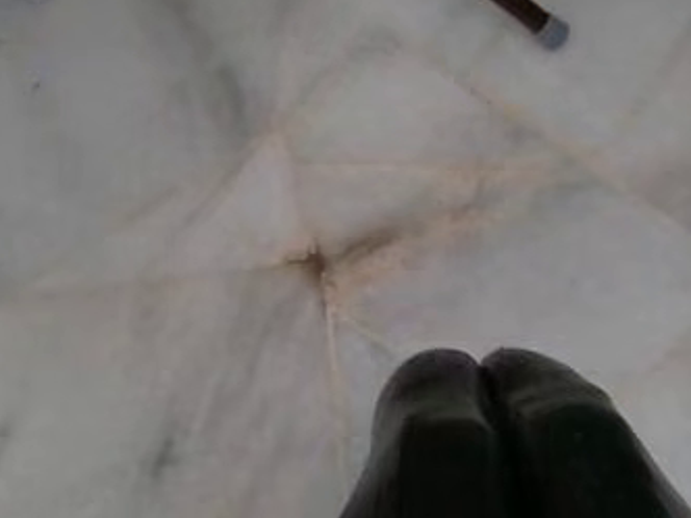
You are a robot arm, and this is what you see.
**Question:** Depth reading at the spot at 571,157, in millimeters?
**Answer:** 756 mm

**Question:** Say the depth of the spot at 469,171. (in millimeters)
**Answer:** 768 mm

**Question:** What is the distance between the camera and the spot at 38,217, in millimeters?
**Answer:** 855 mm

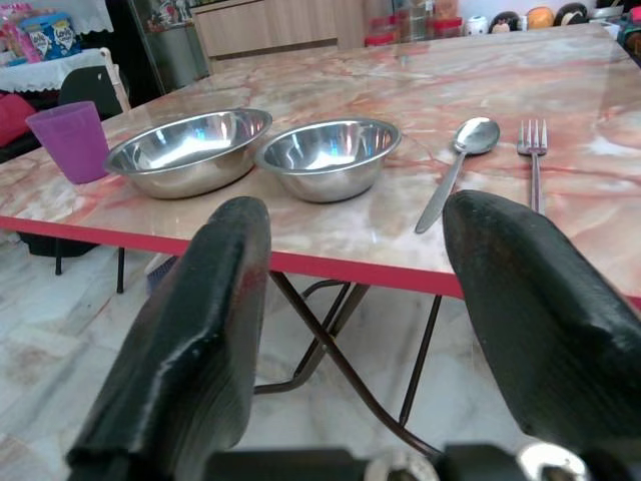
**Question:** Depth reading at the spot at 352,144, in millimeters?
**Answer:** 350 mm

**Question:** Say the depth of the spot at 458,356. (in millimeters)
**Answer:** 1103 mm

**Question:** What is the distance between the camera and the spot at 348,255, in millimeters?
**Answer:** 254 mm

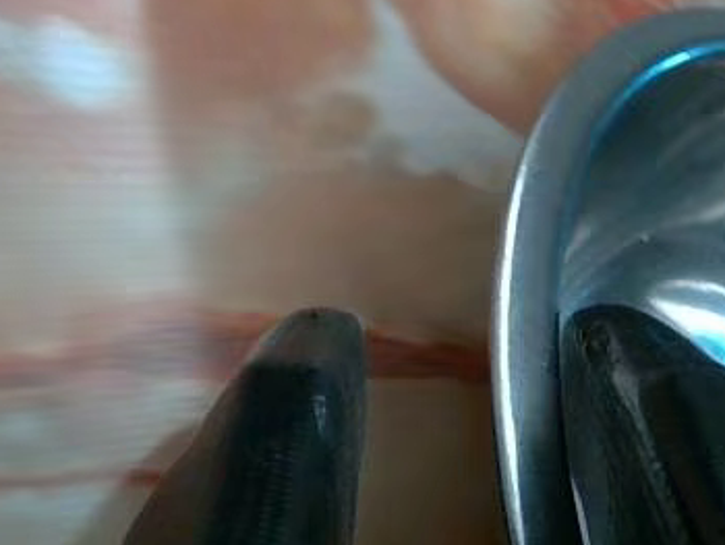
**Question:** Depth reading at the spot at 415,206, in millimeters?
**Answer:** 143 mm

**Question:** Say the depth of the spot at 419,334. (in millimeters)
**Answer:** 131 mm

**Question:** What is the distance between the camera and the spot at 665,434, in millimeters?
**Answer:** 69 mm

